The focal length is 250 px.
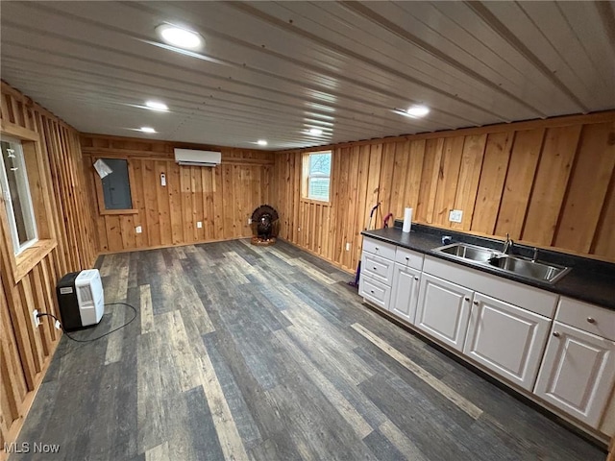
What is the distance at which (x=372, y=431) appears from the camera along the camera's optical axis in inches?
61.9

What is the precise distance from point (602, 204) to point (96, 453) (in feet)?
12.2

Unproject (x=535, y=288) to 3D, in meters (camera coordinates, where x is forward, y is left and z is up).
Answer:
(1.73, -1.57, -0.40)

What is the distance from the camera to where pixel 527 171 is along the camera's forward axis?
2236 millimetres

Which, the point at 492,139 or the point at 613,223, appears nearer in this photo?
the point at 613,223

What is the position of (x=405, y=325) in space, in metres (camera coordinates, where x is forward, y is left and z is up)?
(2.71, -1.06, -1.02)

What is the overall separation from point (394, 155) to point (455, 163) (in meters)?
0.80

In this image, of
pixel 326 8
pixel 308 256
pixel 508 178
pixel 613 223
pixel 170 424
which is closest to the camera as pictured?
pixel 326 8

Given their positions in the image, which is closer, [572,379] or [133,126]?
[572,379]

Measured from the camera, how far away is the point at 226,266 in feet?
13.8

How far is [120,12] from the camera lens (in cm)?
86

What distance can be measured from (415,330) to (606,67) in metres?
2.33

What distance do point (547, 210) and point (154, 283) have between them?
14.7 feet

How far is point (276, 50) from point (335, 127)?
1804 millimetres

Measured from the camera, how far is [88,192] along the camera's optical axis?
14.0 ft

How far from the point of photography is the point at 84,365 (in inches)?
79.2

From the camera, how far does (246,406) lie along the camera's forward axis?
1.71 m

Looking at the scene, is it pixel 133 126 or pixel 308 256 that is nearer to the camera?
pixel 133 126

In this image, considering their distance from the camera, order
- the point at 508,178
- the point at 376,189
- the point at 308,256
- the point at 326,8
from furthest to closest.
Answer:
the point at 308,256, the point at 376,189, the point at 508,178, the point at 326,8

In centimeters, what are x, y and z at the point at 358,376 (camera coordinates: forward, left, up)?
(200, -41, -117)

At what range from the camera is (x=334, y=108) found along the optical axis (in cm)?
202

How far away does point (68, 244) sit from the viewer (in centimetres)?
281

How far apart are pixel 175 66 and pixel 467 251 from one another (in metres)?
2.88
